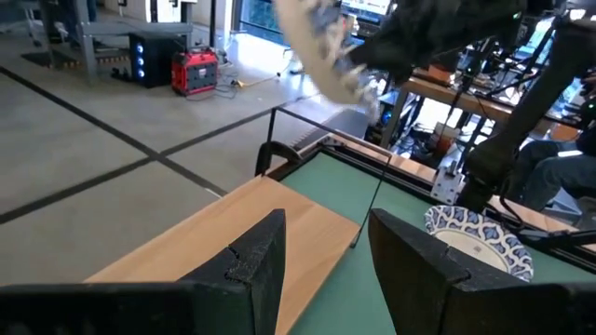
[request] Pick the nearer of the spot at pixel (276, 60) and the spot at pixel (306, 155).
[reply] the spot at pixel (306, 155)
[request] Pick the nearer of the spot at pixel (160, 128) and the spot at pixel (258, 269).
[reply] the spot at pixel (258, 269)
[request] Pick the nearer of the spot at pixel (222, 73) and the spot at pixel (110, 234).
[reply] the spot at pixel (110, 234)
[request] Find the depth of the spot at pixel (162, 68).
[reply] approx. 11.3 feet
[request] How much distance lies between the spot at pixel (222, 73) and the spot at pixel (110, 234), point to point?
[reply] approx. 10.2 feet
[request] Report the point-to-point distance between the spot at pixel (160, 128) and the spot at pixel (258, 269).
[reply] approx. 9.1 feet
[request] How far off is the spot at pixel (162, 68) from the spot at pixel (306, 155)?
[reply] approx. 11.0 feet
